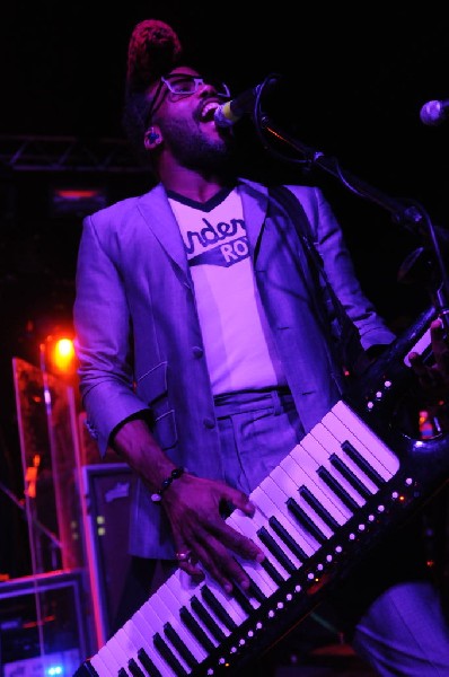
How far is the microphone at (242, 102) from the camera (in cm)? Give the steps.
Edges: (214, 117), (277, 79)
True size parallel to the image plane ≈ 20.5 cm
Size in the image = sqrt((277 - 214)^2 + (117 - 79)^2) = 74 px
Focal length ≈ 740 px
Depth = focal length * true size / size in the image = 740 * 20.5 / 74 = 205.0 cm
